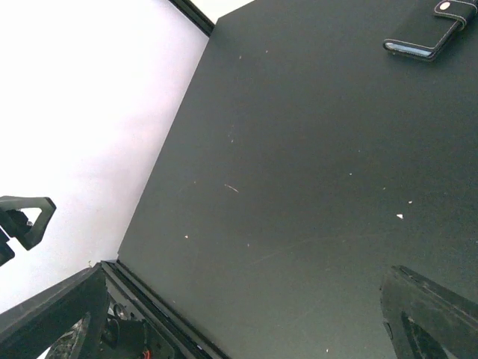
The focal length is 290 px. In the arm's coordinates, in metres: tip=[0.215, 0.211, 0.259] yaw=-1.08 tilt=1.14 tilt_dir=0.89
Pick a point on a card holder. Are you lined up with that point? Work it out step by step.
Card holder: at (432, 22)
Spot straight below the gripper: (428, 328)
Gap right in the image: about 0.103 m
Gap up in the image: about 0.318 m
Image right, in the arm's axes = (cos(yaw), sin(yaw)) = (cos(-1.08), sin(-1.08)) = (0.471, -0.882)
Image up, in the arm's axes = (-sin(yaw), cos(yaw)) = (0.882, 0.471)
Move = gap right * image right + gap up * image up = 0.103 * (0.471, -0.882) + 0.318 * (0.882, 0.471) = (0.329, 0.059) m
Target = tip + move = (0.215, 0.211) + (0.329, 0.059) = (0.544, 0.270) m
Distance to move = sqrt(0.329^2 + 0.059^2) = 0.334 m
Lined up (within 0.02 m)? 0.334 >= 0.02, so no
